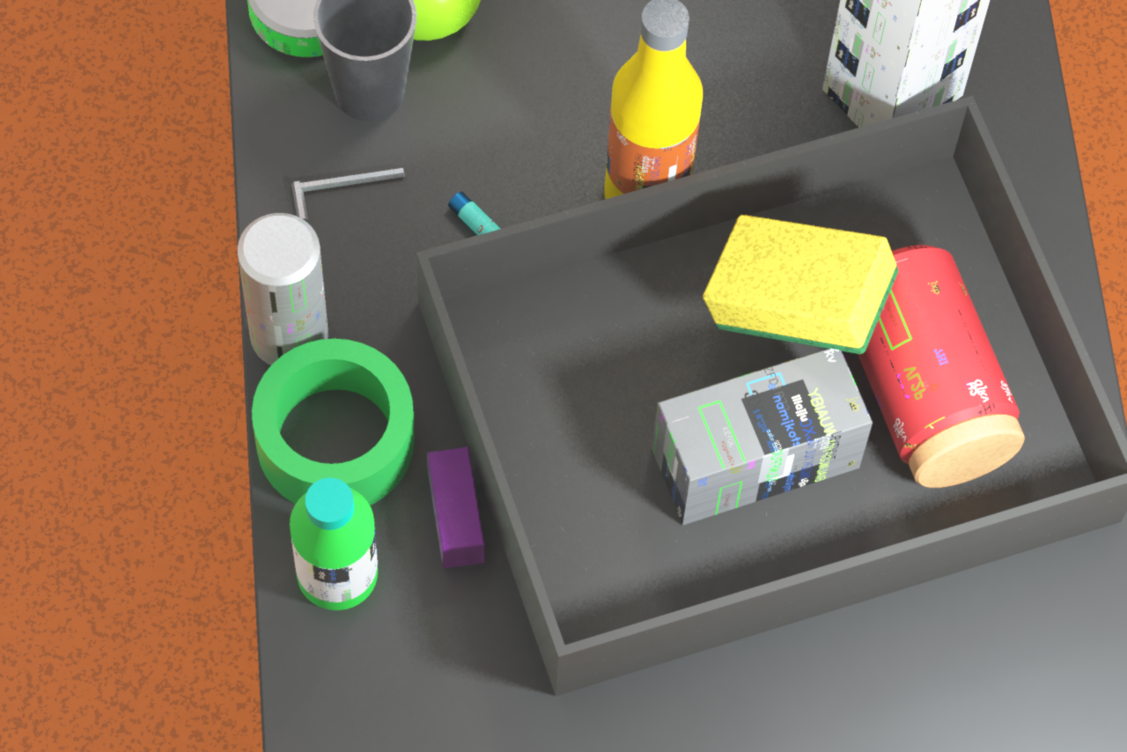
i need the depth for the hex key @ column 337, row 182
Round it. The hex key @ column 337, row 182 sits about 2.1 meters away.
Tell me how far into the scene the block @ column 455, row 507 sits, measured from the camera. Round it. Close to 2.0 meters.
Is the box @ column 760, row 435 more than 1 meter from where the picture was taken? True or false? True
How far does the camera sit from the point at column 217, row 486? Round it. Somewhere near 3.0 meters.
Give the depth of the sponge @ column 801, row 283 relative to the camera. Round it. Looks like 2.0 meters.
